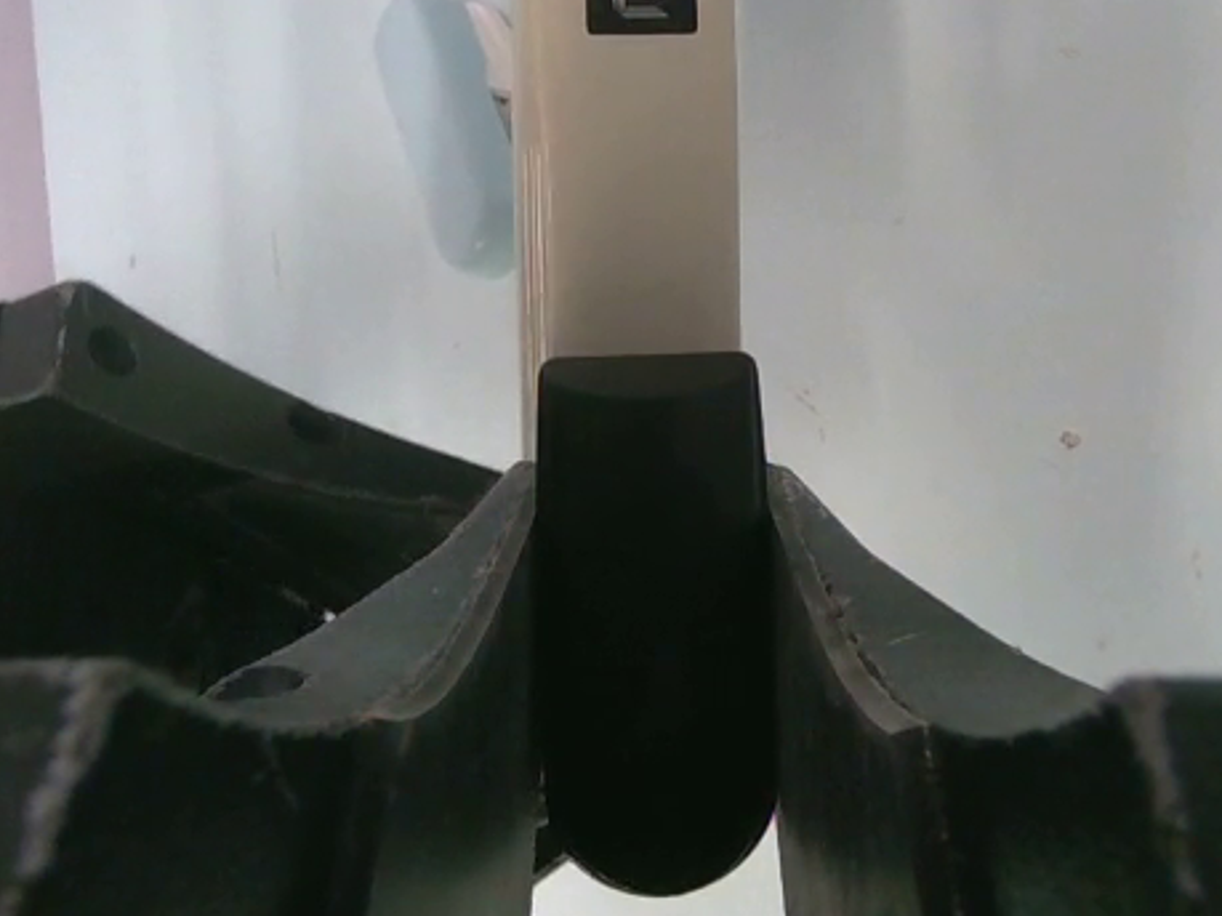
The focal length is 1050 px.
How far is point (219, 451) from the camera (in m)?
0.16
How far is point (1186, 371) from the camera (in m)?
0.22
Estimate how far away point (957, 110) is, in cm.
24.9
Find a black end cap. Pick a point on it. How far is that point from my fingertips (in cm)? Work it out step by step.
Where the fingertips would meet: pixel (658, 492), depth ≈ 14.9 cm
Black end cap: pixel (650, 611), depth ≈ 11.7 cm
Ahead = object depth - fingertip depth = 11.7 - 14.9 = -3.2 cm
Right of the fingertips ≈ -0.1 cm
Down from the fingertips ≈ 1.0 cm
Total distance = √(ahead² + right² + down²) = √((-3.2)² + (-0.1)² + 1.0²) = 3.4 cm
